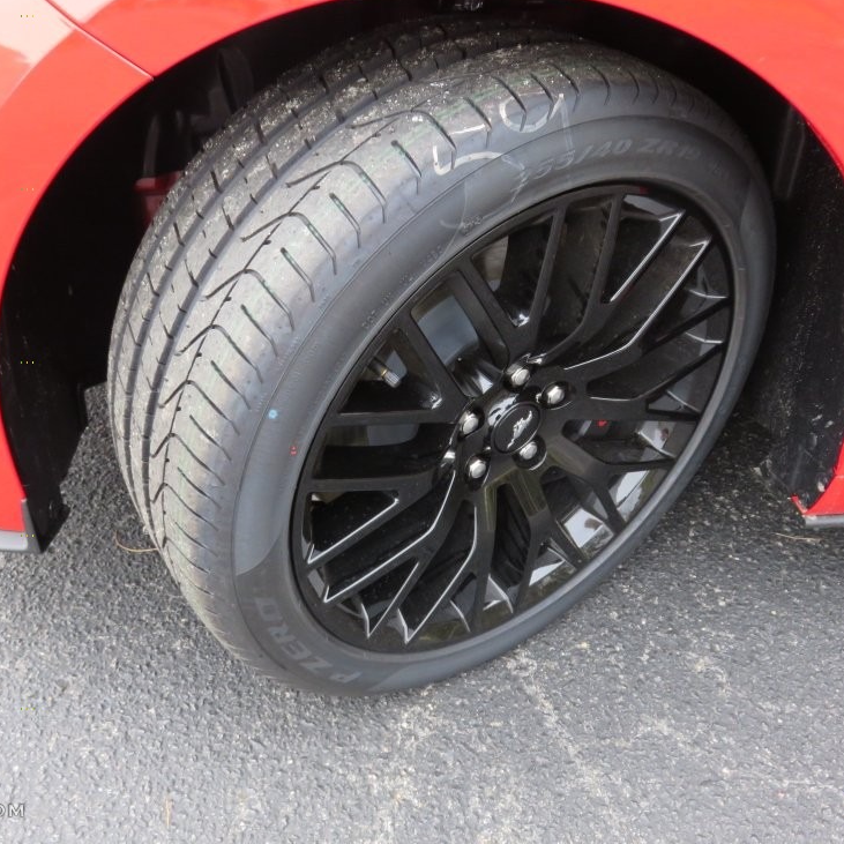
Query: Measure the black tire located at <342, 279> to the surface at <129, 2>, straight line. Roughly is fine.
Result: 1 ft
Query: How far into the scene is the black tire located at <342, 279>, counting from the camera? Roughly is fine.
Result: 3 ft
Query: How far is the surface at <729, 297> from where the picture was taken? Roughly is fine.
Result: 4 ft
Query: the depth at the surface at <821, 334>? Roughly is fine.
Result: 4 ft
